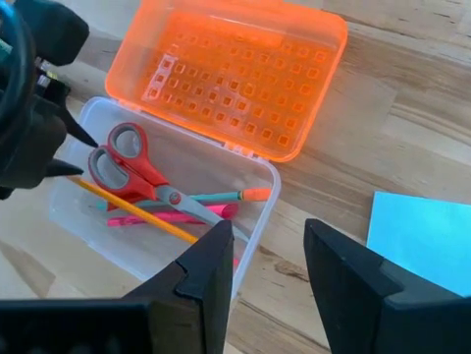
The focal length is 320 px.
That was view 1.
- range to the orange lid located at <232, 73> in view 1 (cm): 32
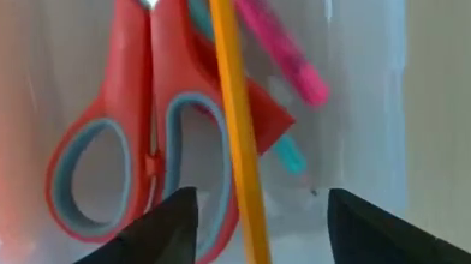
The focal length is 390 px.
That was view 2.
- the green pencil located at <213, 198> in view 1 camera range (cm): 30
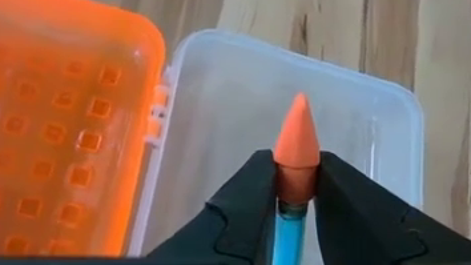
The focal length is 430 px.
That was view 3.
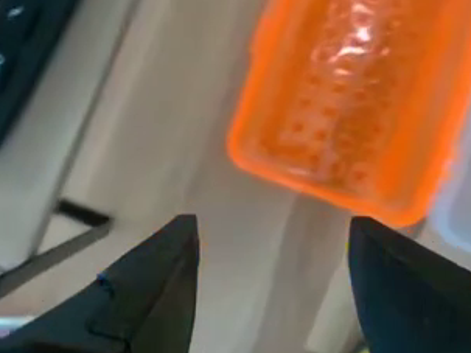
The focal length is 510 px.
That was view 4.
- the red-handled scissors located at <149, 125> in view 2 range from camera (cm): 13
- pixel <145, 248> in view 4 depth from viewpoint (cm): 9
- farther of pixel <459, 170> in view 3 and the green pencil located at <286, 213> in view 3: pixel <459, 170> in view 3
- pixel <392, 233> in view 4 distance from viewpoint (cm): 10
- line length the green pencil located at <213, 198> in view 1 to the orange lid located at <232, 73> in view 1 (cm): 13
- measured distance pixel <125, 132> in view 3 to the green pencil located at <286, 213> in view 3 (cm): 14
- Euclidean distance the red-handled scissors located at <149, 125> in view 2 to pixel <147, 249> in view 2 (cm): 7
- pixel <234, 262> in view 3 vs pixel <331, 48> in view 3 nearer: pixel <234, 262> in view 3
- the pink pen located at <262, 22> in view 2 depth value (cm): 14
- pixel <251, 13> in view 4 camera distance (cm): 35
